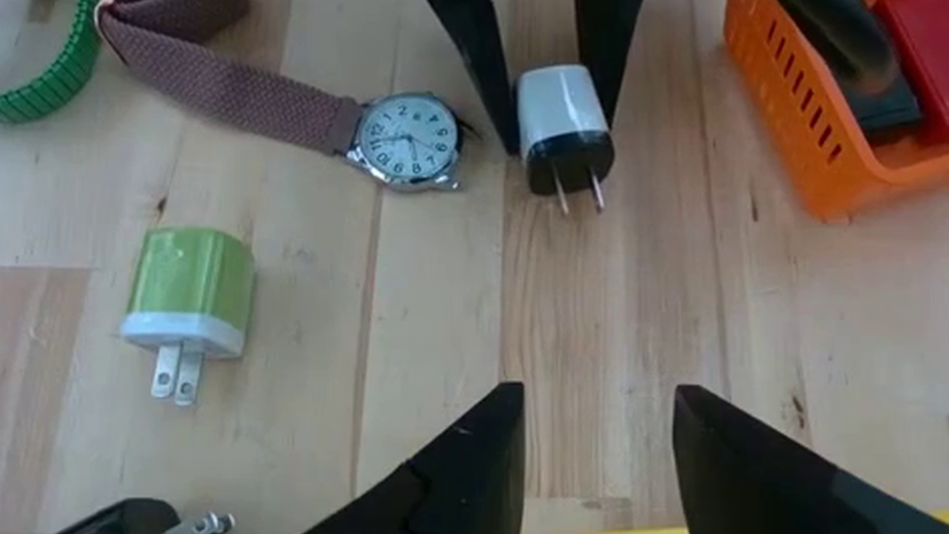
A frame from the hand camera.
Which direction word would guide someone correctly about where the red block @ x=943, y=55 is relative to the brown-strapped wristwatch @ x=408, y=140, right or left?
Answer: right
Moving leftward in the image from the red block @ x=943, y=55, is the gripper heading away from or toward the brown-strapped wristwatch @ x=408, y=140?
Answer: toward
